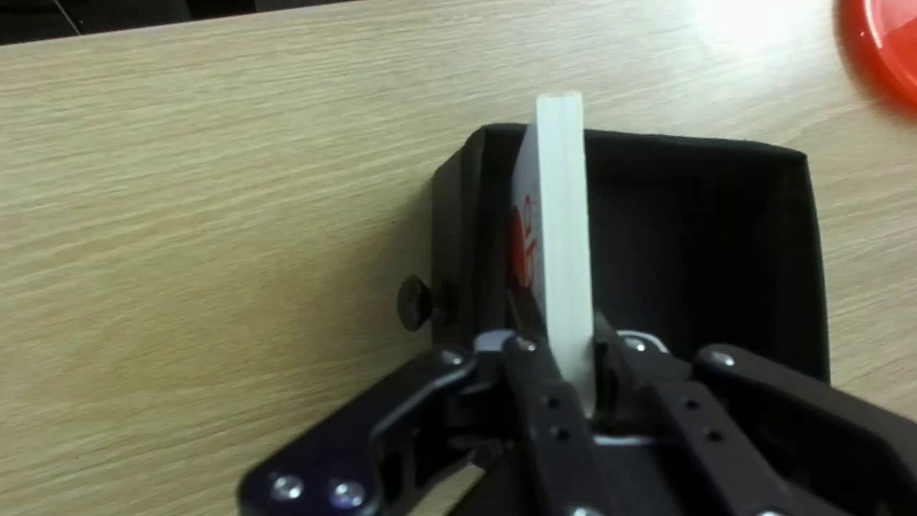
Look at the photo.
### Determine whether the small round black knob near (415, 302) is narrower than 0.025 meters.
Yep.

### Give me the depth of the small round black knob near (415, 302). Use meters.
About 0.212 meters.

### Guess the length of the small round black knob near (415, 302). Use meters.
0.023 meters or so.

